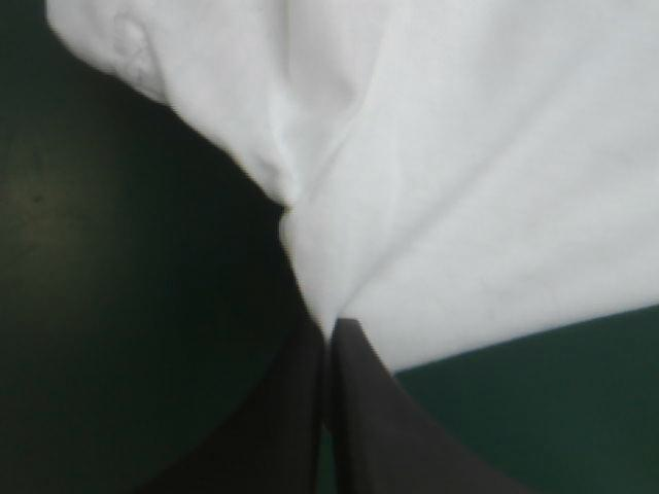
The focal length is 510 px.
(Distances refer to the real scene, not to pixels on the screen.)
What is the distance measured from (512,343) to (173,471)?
0.132 meters

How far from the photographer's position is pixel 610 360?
172 mm

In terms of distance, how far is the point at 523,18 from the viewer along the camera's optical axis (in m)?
0.142

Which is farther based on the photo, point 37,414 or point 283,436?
point 37,414

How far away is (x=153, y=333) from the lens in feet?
0.510

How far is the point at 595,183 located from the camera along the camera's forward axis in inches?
6.05

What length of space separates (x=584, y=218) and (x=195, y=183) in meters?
0.116

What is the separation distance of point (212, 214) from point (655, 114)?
0.439ft

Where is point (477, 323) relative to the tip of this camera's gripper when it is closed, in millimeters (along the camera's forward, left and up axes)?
(34, -44, 1)

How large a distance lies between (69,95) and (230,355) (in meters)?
0.088

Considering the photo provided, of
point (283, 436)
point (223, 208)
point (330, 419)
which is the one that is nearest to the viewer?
point (283, 436)

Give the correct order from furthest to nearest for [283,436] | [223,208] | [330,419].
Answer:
[223,208] > [330,419] > [283,436]

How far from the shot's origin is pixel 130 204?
0.147m

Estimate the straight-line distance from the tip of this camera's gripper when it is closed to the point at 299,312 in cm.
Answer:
4.0

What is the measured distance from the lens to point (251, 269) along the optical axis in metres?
0.155

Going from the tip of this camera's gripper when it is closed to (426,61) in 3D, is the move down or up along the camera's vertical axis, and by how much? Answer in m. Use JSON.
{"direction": "up", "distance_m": 0.075}

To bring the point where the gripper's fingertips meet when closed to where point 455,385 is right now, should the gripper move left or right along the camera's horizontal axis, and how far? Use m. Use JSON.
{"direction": "right", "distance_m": 0.041}

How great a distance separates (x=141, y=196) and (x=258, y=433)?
94 mm

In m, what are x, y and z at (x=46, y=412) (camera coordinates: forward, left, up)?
(0.157, 0.085, -0.058)

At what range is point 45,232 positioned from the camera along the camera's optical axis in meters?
0.146

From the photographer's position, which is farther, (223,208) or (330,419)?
(223,208)

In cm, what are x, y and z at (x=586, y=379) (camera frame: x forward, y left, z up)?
(17.3, -8.8, -5.3)

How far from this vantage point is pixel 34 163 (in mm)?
142

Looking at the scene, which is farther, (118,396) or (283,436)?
(118,396)

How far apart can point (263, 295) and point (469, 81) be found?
87 mm

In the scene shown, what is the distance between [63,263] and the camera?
148 millimetres

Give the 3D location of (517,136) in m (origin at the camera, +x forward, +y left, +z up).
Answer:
(0.147, -0.055, 0.025)
